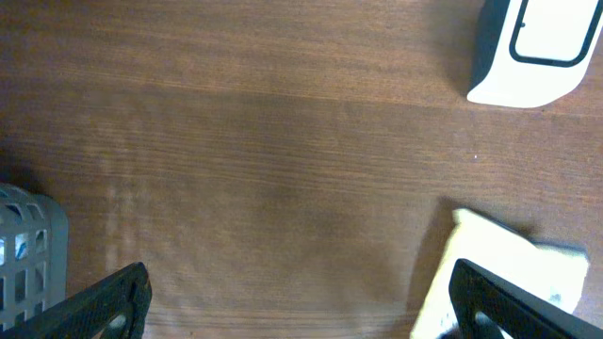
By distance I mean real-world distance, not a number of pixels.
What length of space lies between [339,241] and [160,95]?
0.867 feet

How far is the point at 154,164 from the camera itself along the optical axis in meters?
0.347

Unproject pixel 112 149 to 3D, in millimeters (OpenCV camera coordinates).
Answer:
(-217, -24, 347)

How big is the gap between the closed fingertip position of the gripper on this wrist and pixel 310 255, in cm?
25.7

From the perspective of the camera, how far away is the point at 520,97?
1.073ft

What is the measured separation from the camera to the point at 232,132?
1.147ft

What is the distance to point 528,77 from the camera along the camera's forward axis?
29.6 cm

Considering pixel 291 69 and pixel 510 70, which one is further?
pixel 291 69

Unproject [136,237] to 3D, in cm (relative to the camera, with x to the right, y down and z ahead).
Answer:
(-18.8, 7.6, 34.3)

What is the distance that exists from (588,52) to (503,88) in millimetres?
72

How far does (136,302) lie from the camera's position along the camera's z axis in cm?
8.9

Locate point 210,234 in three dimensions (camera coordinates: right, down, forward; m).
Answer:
(-0.104, 0.072, 0.344)

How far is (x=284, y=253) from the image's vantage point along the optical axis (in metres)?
0.344

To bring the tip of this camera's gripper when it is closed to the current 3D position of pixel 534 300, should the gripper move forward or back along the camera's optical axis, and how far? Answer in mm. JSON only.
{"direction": "back", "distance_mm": 26}

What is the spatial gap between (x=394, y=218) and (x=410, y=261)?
51 millimetres

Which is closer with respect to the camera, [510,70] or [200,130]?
[510,70]

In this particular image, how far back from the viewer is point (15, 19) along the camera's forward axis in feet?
1.158

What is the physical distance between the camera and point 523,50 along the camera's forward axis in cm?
28.8

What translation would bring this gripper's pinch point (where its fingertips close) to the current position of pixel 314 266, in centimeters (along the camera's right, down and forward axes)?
(1.4, 7.5, 24.8)

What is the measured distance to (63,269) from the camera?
33.5cm

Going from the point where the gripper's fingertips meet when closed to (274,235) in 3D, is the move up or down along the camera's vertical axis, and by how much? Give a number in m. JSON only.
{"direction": "down", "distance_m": 0.040}

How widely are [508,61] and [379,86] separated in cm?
12.6

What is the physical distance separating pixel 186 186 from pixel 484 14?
390 mm

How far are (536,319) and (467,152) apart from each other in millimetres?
325

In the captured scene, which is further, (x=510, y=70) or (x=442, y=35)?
(x=442, y=35)
